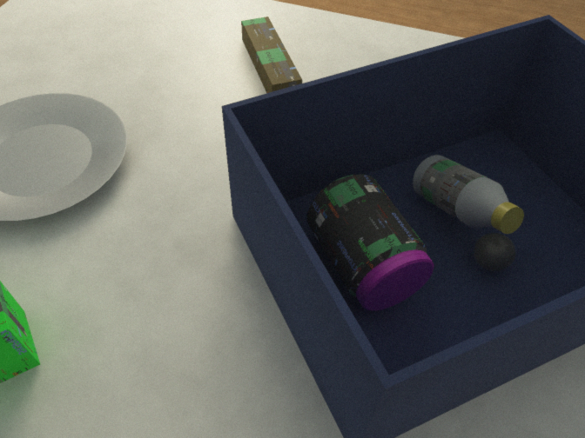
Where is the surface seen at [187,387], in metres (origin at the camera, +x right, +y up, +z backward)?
(-0.101, -0.162, -0.500)

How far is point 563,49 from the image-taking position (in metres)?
0.598

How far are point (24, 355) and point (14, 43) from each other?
58.6 centimetres

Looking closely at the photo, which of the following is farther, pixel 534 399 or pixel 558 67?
pixel 558 67

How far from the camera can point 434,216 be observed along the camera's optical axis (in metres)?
0.635

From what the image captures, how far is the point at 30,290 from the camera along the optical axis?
0.560 metres

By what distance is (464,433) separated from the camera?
18.98 inches

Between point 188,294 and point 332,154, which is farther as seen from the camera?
point 332,154

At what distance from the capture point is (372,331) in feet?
1.768

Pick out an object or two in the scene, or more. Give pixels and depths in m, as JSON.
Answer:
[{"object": "bottle", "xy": [466, 195], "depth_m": 0.556}, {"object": "jar", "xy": [369, 242], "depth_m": 0.504}, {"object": "box", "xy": [269, 55], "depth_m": 0.776}]

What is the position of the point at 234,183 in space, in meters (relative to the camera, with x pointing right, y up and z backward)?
(-0.062, 0.038, -0.559)

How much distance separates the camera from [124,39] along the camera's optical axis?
2.805ft

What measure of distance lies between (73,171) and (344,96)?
36.1cm

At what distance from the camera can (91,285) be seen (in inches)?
22.30

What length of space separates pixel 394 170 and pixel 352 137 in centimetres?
10.1

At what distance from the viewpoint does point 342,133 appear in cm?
59.5

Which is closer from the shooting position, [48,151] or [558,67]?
[558,67]

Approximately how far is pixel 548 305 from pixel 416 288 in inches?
7.08
